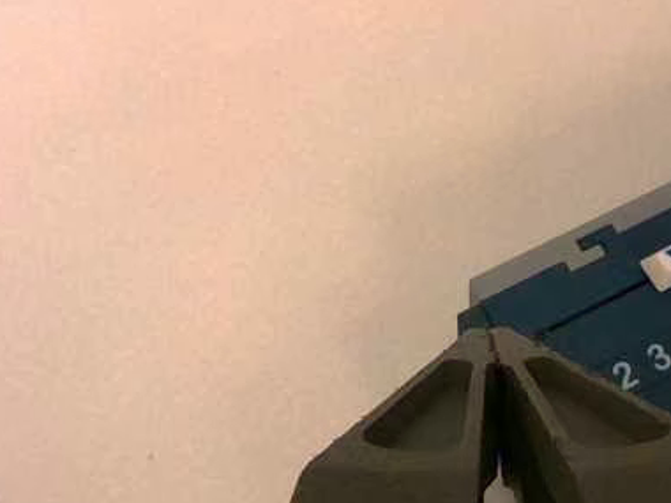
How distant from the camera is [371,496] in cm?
6.6

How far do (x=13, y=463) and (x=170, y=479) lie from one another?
0.08 meters

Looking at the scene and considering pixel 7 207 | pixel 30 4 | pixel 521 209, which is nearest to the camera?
pixel 521 209

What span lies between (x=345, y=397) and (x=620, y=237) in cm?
15.7

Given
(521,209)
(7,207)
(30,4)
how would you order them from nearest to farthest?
(521,209) < (7,207) < (30,4)

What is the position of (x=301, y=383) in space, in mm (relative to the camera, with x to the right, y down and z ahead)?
(-15, 65, 383)

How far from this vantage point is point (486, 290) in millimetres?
294

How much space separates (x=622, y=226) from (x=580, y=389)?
22.4cm

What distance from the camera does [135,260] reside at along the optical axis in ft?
1.39

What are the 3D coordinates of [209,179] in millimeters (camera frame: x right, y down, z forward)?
(-68, -40, 434)

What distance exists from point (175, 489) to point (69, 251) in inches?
5.60

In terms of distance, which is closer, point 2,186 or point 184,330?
point 184,330

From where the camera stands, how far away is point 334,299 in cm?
39.6

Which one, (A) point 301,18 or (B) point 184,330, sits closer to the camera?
(B) point 184,330

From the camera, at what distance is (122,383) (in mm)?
400

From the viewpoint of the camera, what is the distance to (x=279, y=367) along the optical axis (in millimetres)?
388

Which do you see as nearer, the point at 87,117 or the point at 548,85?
the point at 548,85

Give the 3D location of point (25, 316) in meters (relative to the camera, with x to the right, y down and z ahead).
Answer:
(-0.158, 0.033, 0.422)

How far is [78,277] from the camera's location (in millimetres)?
425

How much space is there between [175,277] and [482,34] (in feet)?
0.73

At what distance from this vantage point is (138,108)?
1.504ft

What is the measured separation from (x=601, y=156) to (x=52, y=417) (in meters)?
0.31

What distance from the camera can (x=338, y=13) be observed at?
0.46 m
